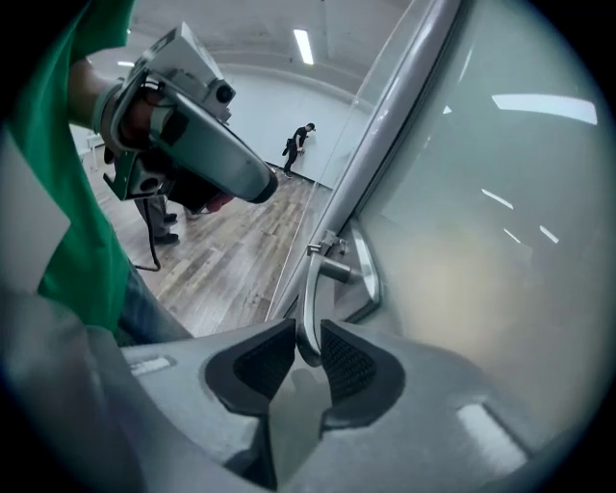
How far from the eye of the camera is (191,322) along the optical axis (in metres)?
0.796

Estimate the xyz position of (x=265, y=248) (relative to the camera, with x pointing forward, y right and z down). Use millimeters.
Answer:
(1603, -504, 25)

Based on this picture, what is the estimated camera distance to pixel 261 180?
76 mm

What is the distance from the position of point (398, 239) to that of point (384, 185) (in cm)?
10.1

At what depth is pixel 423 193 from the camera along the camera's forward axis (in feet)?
0.385

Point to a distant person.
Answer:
[298,142]

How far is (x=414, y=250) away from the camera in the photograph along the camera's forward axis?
0.365 feet

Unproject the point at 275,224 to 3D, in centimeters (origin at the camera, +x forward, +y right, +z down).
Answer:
(204.7, -49.0, -31.4)

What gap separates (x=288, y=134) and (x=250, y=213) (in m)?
3.082

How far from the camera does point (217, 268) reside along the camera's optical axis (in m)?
1.177

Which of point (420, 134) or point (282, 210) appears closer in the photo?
point (420, 134)

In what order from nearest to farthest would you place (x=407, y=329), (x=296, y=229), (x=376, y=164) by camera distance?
(x=407, y=329) < (x=376, y=164) < (x=296, y=229)

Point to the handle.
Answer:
[310, 298]

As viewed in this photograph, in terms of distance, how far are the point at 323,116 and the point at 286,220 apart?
3.302 meters

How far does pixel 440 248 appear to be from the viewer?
0.087 metres

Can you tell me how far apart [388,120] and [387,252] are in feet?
0.632

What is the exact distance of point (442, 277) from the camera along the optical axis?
0.078 meters

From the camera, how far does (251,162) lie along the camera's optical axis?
0.226ft

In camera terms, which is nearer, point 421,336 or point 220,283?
point 421,336
